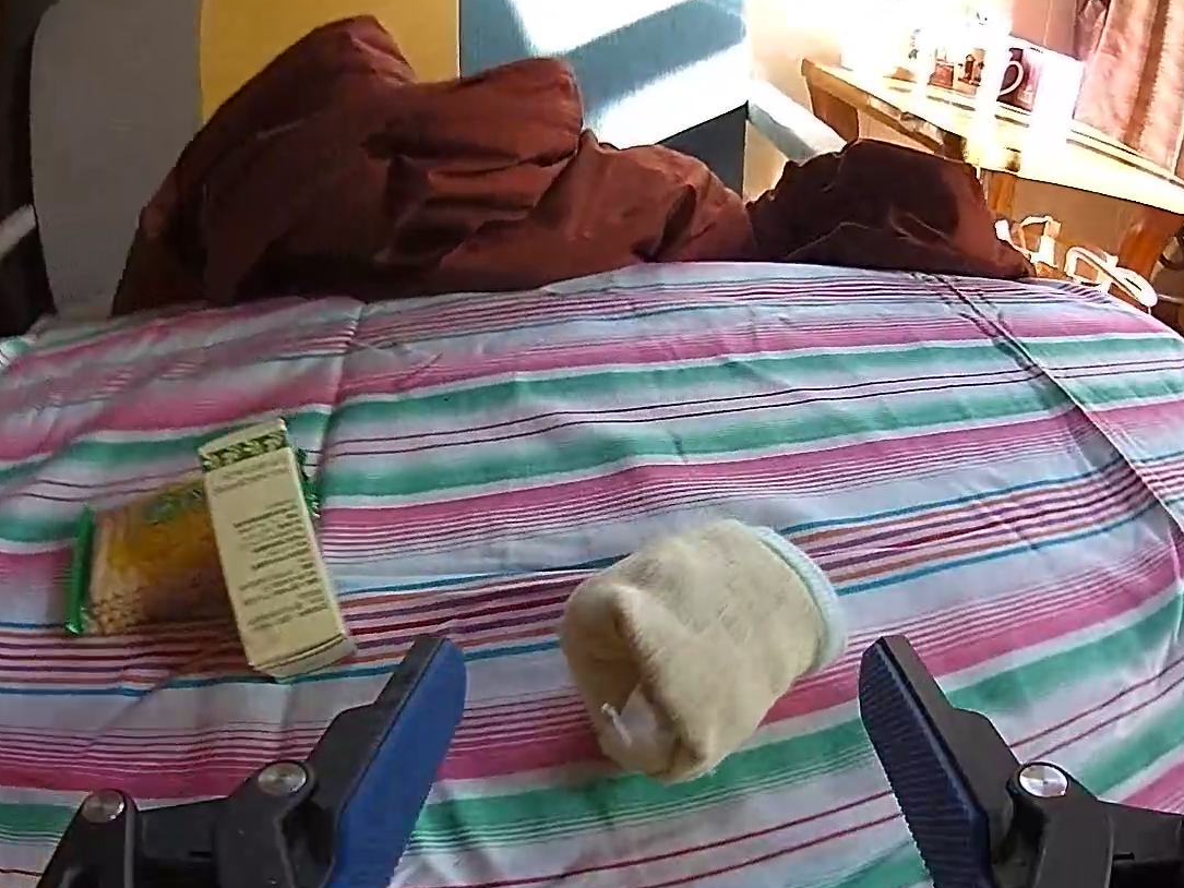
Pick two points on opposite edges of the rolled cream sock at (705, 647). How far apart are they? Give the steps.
Actual size ~ 5.7 cm
Edge pixels: (643, 546), (755, 730)
Size in the image = sqrt((755 - 643)**2 + (730 - 546)**2) = 215 px
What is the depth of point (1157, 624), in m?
0.20
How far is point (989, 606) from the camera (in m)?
0.21
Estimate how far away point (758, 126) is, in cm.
78.3
